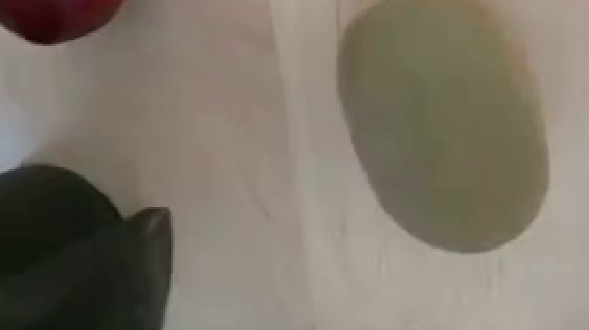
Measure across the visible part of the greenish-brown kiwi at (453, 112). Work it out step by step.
True size ≈ 4.8 cm
Endpoints: (356, 154), (529, 80)
Size in pixels = √((529 − 356)² + (154 − 80)²) = 188 px
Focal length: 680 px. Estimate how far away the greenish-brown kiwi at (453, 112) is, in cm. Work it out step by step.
Distance = focal length × true size ÷ size in pixels = 680 × 4.8 ÷ 188 = 17.4 cm
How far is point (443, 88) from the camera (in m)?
0.160
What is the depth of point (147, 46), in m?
0.225
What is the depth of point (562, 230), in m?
0.206
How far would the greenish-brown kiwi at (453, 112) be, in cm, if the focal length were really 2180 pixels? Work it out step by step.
Distance = focal length × true size ÷ size in pixels = 2180 × 4.8 ÷ 188 = 55.7 cm
